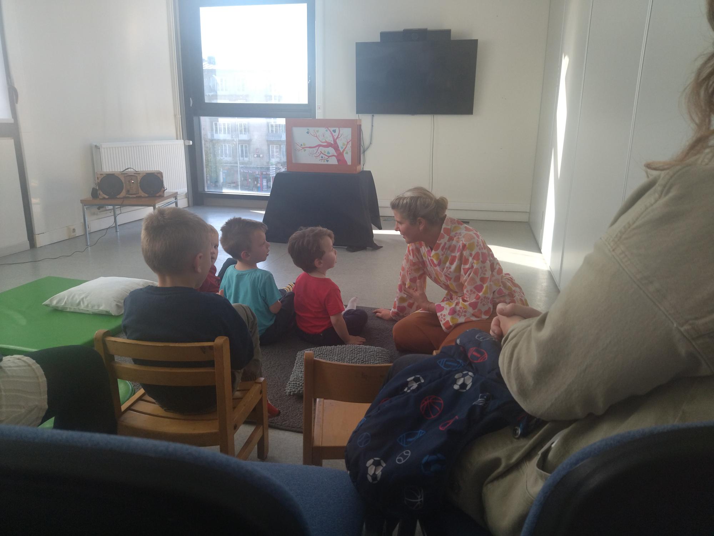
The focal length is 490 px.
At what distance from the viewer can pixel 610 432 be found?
62 centimetres

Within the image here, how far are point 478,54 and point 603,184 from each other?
368 cm

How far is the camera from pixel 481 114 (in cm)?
559

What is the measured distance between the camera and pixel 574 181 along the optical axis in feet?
10.1

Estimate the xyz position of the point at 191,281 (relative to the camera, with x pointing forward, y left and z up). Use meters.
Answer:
(1.47, 0.49, -0.04)

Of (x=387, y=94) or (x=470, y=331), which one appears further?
(x=387, y=94)

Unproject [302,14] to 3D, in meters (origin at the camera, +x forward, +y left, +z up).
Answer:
(5.84, 0.65, 2.99)

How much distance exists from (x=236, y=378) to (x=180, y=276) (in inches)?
13.7

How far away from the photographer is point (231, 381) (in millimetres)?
1438

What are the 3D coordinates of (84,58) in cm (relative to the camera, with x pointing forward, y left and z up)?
(458, 252, 194)

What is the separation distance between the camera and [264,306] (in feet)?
7.73

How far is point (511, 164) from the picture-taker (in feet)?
18.6

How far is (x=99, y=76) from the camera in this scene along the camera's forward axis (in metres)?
4.77

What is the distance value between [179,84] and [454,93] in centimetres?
334

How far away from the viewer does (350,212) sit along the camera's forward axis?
4297mm

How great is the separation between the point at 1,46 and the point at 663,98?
14.7ft

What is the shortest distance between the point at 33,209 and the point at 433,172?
405cm

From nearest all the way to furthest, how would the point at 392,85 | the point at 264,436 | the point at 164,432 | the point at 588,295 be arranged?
1. the point at 588,295
2. the point at 164,432
3. the point at 264,436
4. the point at 392,85

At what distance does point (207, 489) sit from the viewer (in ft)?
1.05

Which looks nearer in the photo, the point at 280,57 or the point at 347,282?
the point at 347,282

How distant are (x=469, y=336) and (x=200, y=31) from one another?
6.25m

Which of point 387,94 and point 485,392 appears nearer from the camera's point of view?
point 485,392

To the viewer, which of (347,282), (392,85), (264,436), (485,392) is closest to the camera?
(485,392)
